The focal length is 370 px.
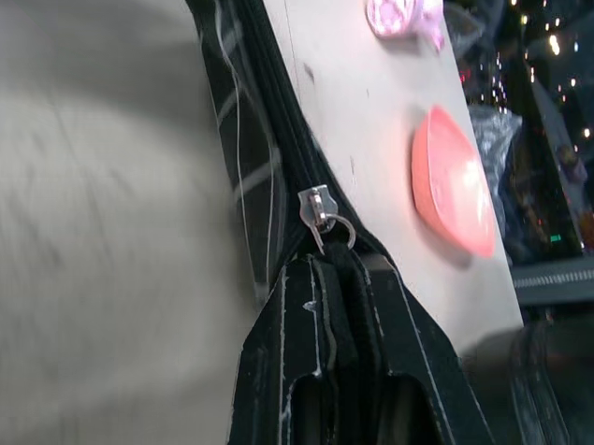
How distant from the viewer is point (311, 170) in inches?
3.81

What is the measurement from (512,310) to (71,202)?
493mm

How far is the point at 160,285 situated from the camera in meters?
0.155

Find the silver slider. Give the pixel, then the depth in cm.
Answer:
[319, 211], 9.2 cm

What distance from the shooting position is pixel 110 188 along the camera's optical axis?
15.2cm

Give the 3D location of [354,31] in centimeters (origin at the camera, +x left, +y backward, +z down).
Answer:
(-5.4, -34.6, -18.1)

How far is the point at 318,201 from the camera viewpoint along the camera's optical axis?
0.302 feet

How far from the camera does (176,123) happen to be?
0.595 ft

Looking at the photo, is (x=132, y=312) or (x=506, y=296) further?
(x=506, y=296)

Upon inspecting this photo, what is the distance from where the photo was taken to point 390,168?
1.091ft

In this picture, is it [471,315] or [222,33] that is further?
[471,315]

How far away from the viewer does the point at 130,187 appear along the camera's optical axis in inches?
6.22

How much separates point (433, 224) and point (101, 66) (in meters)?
0.278

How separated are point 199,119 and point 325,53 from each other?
0.158 m

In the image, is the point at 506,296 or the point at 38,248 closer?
the point at 38,248

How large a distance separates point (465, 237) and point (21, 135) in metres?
0.392

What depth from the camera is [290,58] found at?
0.267 m

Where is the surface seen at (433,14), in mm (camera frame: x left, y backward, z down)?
(-145, -389, -222)
